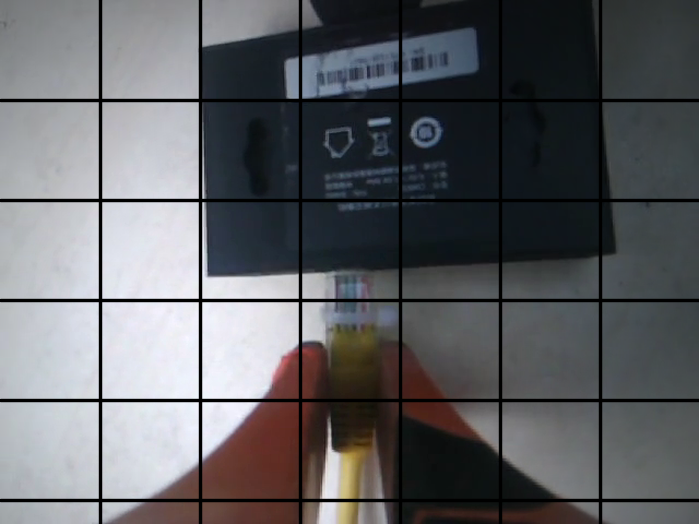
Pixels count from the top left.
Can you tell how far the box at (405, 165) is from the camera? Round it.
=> The box at (405, 165) sits about 10 cm away.
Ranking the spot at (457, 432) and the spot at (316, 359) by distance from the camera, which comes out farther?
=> The spot at (316, 359), I'd say.
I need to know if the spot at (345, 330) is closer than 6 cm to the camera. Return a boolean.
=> False
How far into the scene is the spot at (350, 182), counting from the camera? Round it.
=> Estimated at 11 cm.
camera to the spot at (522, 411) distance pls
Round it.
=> About 12 cm.
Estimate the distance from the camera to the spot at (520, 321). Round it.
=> I'd say 12 cm.
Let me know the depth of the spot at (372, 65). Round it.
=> Depth: 11 cm.
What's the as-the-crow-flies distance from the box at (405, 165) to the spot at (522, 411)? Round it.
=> I'd say 6 cm.
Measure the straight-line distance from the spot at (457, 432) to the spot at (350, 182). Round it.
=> approx 5 cm
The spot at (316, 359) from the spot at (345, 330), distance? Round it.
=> About 1 cm apart.
